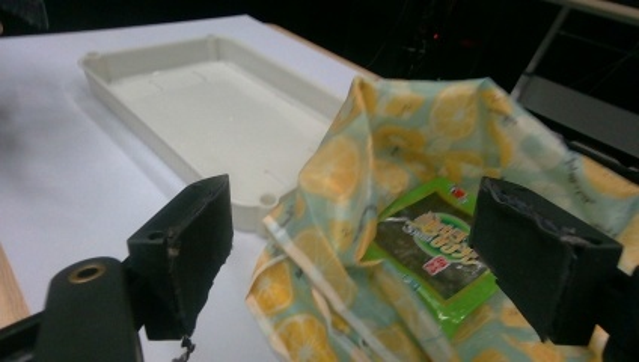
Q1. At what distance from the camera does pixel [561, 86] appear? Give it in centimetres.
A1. 143.1 centimetres

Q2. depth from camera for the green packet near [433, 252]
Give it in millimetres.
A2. 251 millimetres

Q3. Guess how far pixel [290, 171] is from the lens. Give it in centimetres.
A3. 33.3 centimetres

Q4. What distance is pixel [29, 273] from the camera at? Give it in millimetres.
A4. 218 millimetres

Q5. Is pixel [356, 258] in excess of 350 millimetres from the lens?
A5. No

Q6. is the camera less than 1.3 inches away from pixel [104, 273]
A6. No

